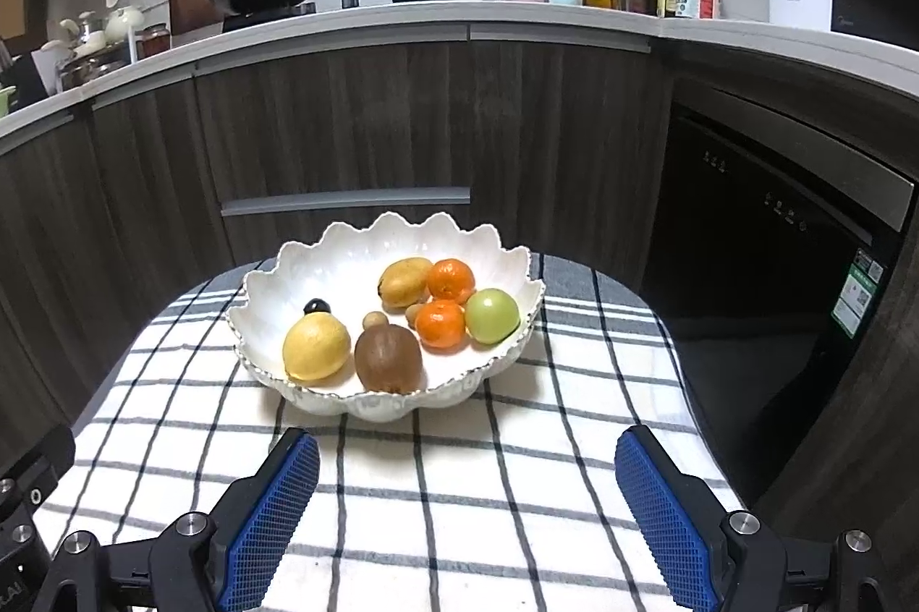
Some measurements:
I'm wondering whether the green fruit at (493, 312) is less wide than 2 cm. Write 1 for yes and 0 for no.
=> 0
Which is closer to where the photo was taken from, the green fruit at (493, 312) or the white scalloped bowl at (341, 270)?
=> green fruit
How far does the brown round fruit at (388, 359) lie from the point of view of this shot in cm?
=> 33.5
